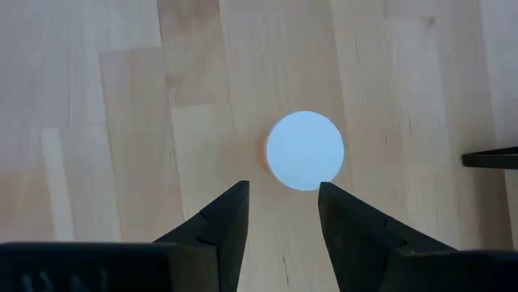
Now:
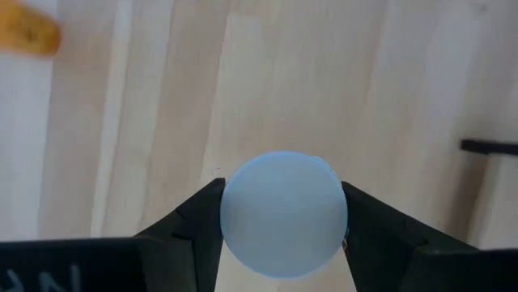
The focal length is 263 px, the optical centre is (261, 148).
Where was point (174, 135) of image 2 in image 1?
hidden
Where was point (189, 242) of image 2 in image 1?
on the gripper
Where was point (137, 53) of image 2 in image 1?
[80, 184]
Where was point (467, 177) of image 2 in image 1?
[482, 191]
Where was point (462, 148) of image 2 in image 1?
[465, 164]
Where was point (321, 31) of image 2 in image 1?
[277, 93]
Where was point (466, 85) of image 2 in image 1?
[444, 98]
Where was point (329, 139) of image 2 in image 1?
hidden
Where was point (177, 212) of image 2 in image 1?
on the gripper
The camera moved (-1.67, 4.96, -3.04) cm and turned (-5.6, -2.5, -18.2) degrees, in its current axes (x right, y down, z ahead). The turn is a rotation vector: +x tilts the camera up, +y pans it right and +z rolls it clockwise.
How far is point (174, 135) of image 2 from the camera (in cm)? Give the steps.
Same point in image 1: hidden, so can't triangulate
Depth by eye ~ 24.0 cm
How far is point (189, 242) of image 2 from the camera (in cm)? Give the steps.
Same point in image 1: it moves with the camera, so can't triangulate
Depth by eye ~ 6.1 cm
